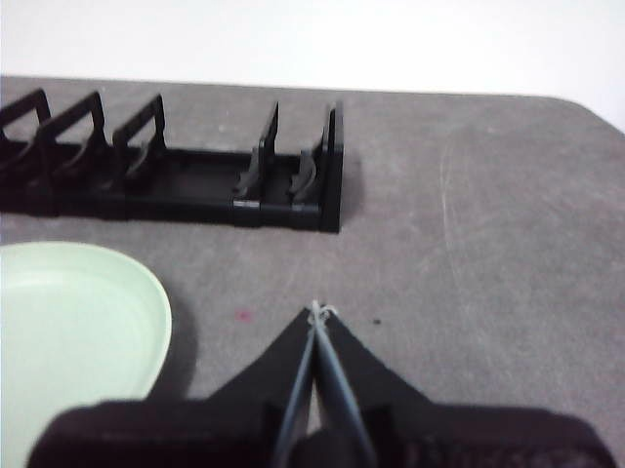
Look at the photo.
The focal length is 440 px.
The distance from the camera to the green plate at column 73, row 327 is 27.9 centimetres.
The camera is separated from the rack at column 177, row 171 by 46.0 centimetres.
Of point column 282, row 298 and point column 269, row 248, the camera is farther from point column 269, row 248.
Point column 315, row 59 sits 69.9 centimetres from the camera.
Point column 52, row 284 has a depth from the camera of 31.2 centimetres.
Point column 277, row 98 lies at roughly 67.4 centimetres from the camera.
